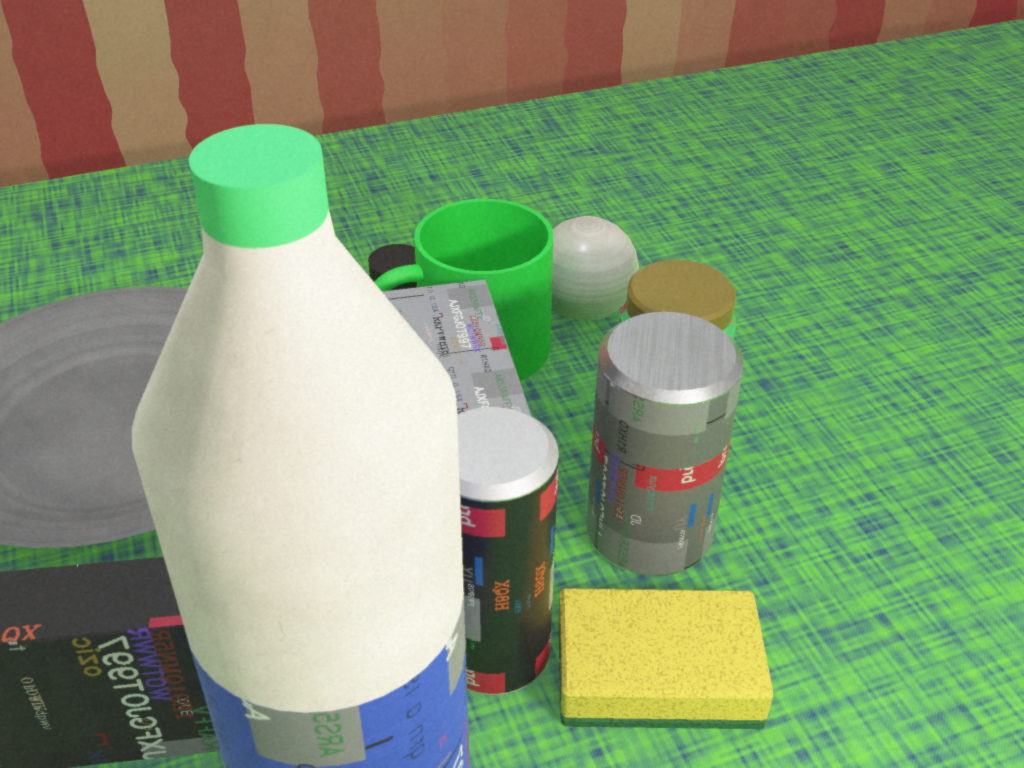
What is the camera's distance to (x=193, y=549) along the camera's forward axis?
0.944 feet

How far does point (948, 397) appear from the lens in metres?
0.670

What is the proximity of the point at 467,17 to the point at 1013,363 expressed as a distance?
1.916 feet

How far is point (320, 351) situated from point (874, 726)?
1.143 feet

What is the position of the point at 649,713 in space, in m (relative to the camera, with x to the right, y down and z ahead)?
(0.060, 0.144, 0.488)

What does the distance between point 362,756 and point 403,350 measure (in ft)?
0.442

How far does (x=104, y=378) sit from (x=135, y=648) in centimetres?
28.0

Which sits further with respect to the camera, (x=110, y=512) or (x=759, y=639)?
(x=110, y=512)

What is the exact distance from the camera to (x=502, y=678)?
0.497m

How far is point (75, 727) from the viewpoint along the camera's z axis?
0.462 m

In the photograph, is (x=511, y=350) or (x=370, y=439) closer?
(x=370, y=439)

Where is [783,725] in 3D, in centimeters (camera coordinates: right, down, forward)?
(12.1, 15.2, 49.8)

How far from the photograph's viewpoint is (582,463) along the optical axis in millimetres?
625

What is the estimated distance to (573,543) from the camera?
58.0 cm

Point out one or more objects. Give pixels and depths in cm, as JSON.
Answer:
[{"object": "ball", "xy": [591, 268], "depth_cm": 68.2}]

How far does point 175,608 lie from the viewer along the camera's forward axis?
437 millimetres

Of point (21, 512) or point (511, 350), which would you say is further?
point (511, 350)

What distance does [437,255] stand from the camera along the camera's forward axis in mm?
690
